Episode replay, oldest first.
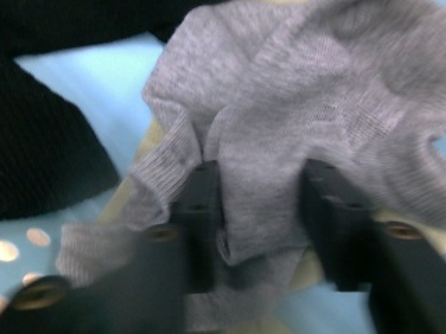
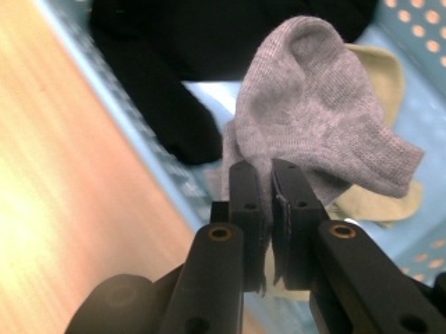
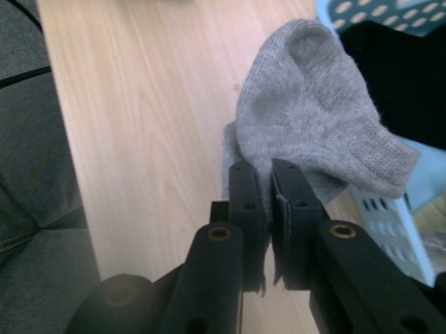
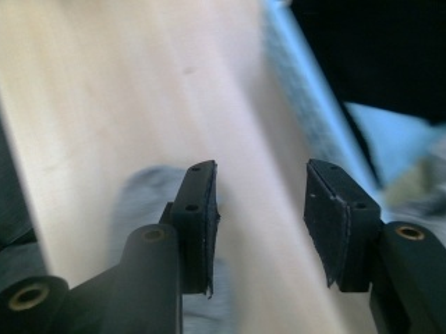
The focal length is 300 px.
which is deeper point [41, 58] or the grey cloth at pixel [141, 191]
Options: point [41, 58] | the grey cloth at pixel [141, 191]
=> point [41, 58]
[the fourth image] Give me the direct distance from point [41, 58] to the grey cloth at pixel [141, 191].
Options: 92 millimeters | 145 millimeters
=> 145 millimeters
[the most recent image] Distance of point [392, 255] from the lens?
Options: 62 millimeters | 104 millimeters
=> 62 millimeters
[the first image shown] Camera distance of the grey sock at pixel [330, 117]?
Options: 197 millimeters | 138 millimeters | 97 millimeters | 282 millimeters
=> 97 millimeters
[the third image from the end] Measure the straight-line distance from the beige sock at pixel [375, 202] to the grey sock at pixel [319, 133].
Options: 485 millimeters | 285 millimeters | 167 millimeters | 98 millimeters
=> 98 millimeters
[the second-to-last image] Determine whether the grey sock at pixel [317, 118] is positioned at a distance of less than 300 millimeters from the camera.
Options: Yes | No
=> Yes
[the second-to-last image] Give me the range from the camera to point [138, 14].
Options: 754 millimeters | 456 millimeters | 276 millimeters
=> 276 millimeters
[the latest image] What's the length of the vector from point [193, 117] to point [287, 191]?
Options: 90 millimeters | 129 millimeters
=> 90 millimeters
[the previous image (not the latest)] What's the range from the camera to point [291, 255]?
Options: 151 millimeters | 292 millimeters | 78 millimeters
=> 78 millimeters
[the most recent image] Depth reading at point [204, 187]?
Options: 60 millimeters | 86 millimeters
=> 86 millimeters
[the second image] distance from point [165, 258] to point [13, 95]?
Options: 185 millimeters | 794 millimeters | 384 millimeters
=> 185 millimeters
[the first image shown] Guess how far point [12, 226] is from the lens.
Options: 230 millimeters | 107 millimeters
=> 107 millimeters
